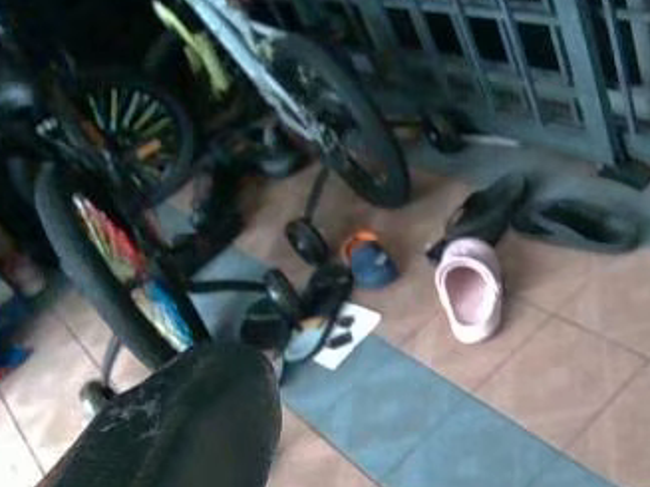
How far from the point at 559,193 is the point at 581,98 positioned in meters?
0.162

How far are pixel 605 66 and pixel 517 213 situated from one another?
0.274 m

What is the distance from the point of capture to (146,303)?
1339 millimetres

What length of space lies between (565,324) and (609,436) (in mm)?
207

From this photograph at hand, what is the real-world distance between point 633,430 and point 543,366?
17.2 centimetres

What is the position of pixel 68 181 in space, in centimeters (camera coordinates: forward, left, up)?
(131.5, 38.7, 9.0)

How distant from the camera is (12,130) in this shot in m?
1.366

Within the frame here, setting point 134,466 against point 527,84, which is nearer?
point 134,466

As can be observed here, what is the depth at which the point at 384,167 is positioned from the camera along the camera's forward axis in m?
1.405

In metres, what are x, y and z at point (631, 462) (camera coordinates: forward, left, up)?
(0.913, -0.374, -0.267)

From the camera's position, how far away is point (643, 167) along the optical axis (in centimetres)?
127.4

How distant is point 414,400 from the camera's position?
1146mm

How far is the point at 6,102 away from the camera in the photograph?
1348mm

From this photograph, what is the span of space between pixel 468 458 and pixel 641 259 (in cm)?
40.3

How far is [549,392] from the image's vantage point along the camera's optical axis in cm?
104.2

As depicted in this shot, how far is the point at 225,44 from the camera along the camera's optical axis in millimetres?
1697

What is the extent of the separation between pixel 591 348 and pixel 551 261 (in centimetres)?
19.9

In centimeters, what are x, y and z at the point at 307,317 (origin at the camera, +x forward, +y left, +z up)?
(136.7, 2.8, -12.6)

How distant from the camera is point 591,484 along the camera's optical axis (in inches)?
36.17
